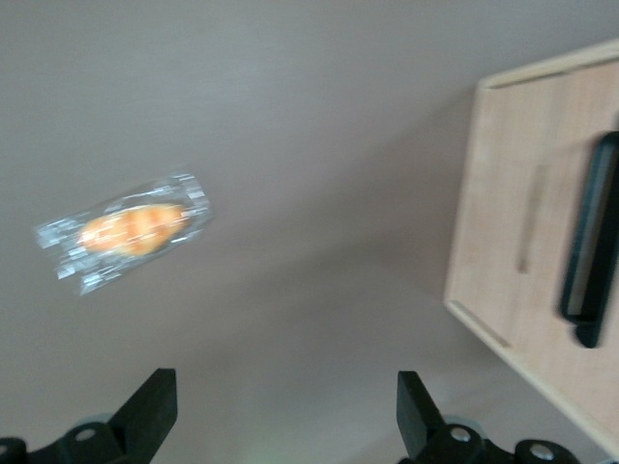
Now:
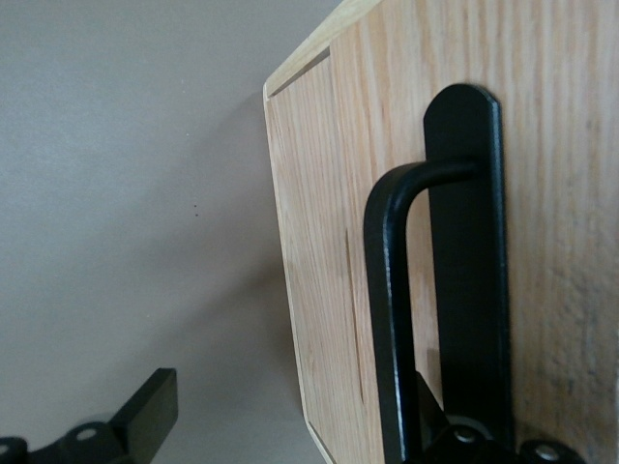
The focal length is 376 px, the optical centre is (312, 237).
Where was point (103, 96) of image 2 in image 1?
[399, 62]
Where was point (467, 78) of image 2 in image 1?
out of view
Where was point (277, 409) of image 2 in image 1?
[431, 280]
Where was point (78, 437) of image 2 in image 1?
on the gripper
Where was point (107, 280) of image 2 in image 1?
[368, 169]
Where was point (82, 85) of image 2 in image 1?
[391, 54]
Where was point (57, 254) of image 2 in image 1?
[350, 147]
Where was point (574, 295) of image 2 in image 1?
out of view
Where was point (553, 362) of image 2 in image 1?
out of view
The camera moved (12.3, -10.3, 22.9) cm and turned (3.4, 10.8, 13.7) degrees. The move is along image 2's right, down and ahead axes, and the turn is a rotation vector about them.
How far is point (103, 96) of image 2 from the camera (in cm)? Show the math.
Match in image 1: (399, 62)
Lens distortion: small
Without the rotation = (399, 62) rotated by (-3.4, -10.8, -13.7) degrees = (287, 84)
Parallax in x = 287 - 103 = 184 px
Pixels from centre = 287 - 312 = -25 px
Depth = (focal length × move right - pixels from centre × move ahead) / parallax = (376 × 12.3 - (-25) × 22.9) / 184 = (4624.8 - (-572.5)) / 184 = 5197.3 / 184 = 28.2 cm
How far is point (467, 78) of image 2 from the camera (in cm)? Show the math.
Match in image 1: out of view, so can't triangulate
Depth ≈ 10.8 cm
